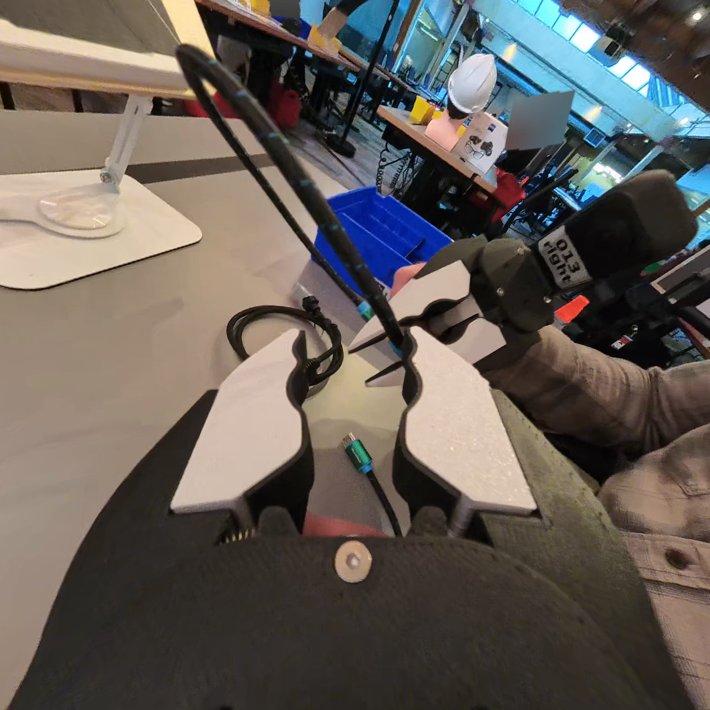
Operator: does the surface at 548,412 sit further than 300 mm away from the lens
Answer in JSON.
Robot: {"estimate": true}
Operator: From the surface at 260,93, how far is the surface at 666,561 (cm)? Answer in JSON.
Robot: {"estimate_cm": 385.9}
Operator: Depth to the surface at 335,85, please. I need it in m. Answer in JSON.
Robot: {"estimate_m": 3.619}
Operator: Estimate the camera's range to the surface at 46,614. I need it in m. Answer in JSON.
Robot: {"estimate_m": 0.167}
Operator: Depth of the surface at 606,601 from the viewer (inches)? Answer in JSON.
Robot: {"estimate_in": 1.9}
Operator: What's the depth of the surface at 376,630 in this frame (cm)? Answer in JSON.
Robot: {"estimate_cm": 4.2}
